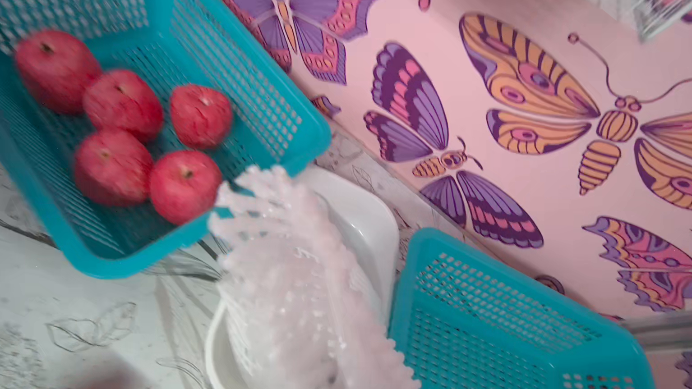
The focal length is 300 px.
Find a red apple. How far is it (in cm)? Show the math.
Pixel: (58, 65)
Opposite edges: (38, 101), (71, 35)
Size in the image = √((71 - 38)² + (101 - 35)²) = 74 px
True size ≈ 7.3 cm
Depth = focal length · true size / size in the image = 300 · 7.3 / 74 = 29.6 cm
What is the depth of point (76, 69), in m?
0.316
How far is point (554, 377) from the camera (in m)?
0.440
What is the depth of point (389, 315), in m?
0.320
